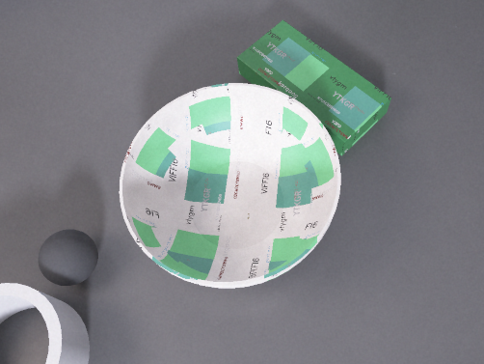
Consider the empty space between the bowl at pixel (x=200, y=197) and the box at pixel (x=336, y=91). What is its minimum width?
approx. 2.1 cm
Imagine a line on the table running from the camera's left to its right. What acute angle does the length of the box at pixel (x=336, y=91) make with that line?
approx. 46 degrees
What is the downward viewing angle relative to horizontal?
approx. 65 degrees
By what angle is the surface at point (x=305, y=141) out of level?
approx. 59 degrees
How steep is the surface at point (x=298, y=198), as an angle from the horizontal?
approx. 35 degrees
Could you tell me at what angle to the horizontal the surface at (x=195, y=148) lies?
approx. 39 degrees
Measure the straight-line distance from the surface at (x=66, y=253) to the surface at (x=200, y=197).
approx. 11.2 cm
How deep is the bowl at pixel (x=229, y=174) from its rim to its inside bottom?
approx. 5.6 cm
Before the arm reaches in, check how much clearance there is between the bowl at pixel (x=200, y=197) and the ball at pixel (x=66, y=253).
approx. 4.0 cm
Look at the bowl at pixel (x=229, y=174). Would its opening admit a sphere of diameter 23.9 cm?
no
